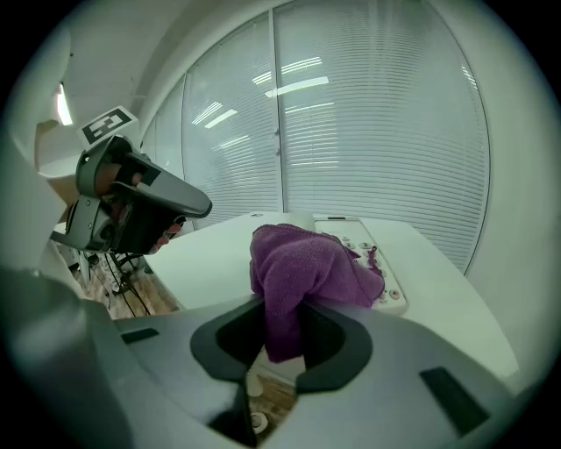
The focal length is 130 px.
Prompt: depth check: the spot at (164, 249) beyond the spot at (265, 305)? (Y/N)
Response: Y

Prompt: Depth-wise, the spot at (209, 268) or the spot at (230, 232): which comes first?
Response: Looking at the spot at (209, 268) and the spot at (230, 232), the camera sits closer to the spot at (209, 268).

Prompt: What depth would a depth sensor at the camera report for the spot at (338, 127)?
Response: The spot at (338, 127) sits 48.2 cm from the camera.

